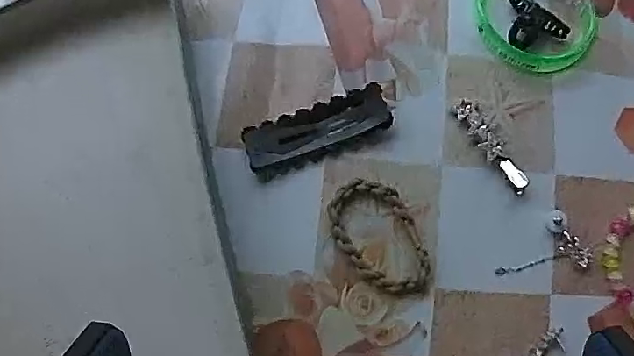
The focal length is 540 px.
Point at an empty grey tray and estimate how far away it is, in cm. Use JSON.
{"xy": [57, 187], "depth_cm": 28.4}
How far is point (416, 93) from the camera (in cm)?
30.1
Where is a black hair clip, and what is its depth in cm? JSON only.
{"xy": [316, 134], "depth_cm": 29.2}
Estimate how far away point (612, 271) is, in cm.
27.0
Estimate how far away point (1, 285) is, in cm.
27.0
